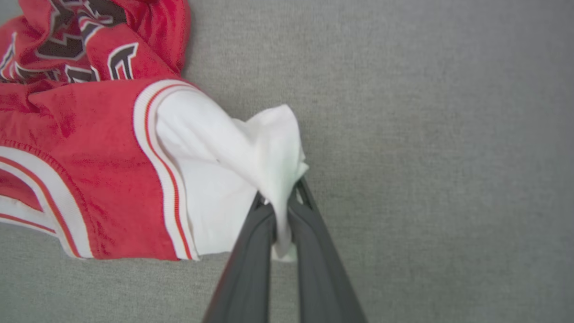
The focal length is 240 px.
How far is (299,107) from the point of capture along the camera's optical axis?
6.85 inches

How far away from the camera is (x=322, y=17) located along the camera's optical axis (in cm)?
19.2

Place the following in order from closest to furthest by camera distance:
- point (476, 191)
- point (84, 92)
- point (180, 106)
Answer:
point (180, 106) → point (84, 92) → point (476, 191)

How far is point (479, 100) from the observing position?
171 millimetres

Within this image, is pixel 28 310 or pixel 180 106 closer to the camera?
pixel 180 106

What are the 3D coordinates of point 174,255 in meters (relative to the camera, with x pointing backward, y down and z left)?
(-0.149, 0.061, 0.073)

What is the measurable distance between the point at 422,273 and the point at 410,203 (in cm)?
4.5

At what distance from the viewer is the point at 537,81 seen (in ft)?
0.568

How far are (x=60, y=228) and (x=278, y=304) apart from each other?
0.518 feet

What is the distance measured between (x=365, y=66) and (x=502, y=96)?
10.3cm

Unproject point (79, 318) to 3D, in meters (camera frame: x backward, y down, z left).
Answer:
(-0.167, 0.123, 0.161)

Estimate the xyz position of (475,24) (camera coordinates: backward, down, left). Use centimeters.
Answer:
(-18.6, -11.2, -15.4)

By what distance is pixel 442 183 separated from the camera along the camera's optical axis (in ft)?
0.525

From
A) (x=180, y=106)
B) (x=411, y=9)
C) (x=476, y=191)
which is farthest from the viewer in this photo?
(x=411, y=9)

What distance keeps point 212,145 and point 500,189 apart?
0.620 feet

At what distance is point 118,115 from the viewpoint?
124 mm

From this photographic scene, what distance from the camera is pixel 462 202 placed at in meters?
0.157

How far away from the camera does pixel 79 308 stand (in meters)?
0.168

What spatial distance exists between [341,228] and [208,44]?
7.08 inches

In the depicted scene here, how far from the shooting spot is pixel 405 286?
0.151 metres

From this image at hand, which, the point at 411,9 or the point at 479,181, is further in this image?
the point at 411,9
